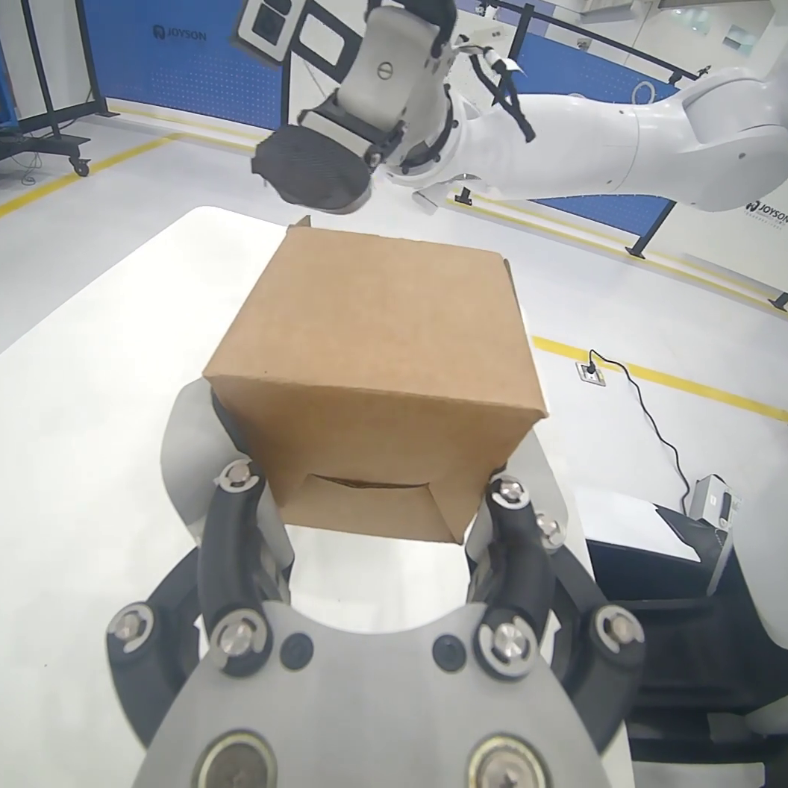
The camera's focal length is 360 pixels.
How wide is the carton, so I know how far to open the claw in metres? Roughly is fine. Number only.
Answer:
0.08
